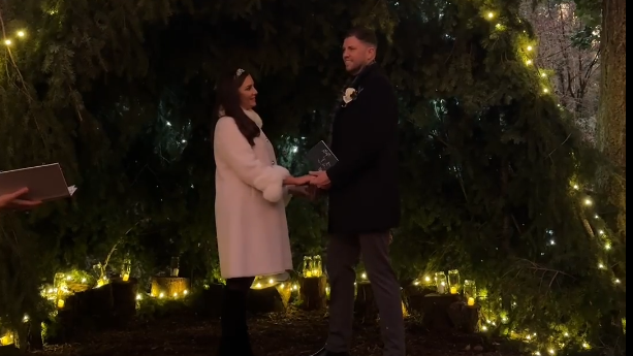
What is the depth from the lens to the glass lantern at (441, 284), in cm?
475.8
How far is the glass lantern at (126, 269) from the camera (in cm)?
538.7
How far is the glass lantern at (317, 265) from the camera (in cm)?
559.4
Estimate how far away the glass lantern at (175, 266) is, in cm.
554.7
